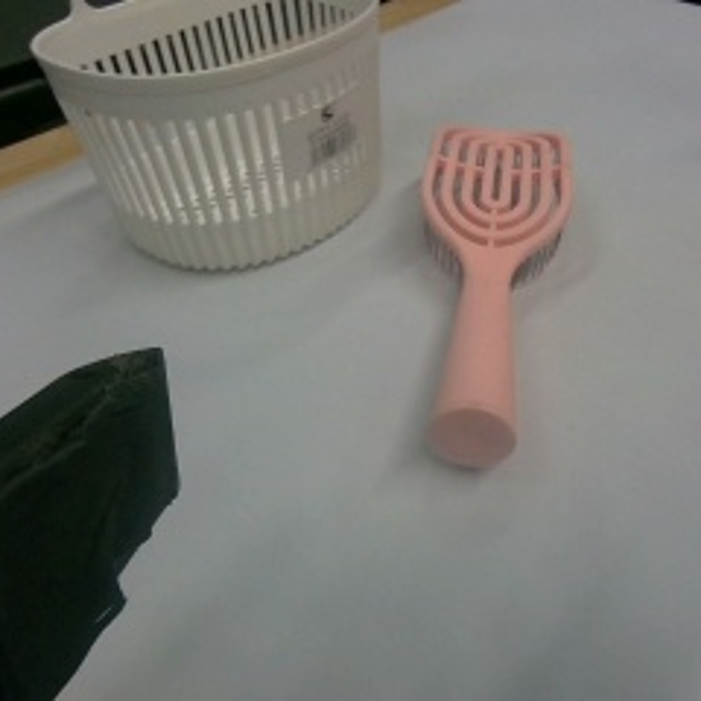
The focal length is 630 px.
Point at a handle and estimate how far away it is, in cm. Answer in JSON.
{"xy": [474, 401], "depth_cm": 20.7}
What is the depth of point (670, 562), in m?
0.206
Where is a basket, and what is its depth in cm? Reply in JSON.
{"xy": [217, 92], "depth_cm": 24.7}
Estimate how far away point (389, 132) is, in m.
0.415
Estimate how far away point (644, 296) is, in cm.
29.8
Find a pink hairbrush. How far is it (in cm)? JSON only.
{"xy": [498, 179], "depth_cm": 31.5}
